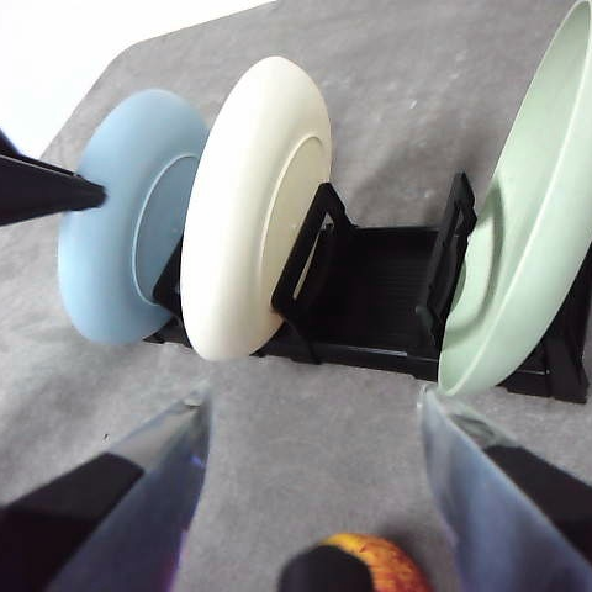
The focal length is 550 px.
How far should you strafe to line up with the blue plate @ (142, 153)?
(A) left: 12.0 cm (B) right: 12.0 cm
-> A
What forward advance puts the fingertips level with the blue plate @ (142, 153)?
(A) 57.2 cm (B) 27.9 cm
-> B
